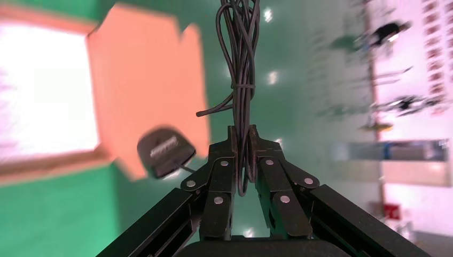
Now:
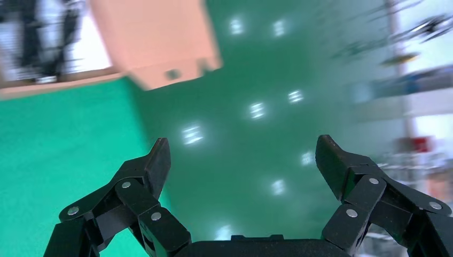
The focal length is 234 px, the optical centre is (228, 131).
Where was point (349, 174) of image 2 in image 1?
on the gripper
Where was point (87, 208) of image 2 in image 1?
on the gripper
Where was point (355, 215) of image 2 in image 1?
on the gripper
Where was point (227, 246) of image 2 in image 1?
on the gripper
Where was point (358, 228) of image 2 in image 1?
on the gripper
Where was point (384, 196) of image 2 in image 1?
on the gripper
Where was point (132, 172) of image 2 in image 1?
on the gripper
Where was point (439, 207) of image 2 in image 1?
on the gripper
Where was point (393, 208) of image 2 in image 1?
on the gripper
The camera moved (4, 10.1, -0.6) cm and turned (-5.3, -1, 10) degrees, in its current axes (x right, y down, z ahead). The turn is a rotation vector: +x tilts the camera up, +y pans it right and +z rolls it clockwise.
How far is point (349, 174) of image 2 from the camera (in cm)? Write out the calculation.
Match in image 1: it moves with the camera, so can't triangulate
Depth ~ 11.2 cm
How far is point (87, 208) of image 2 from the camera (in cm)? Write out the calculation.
Match in image 1: it moves with the camera, so can't triangulate
Depth ~ 8.9 cm
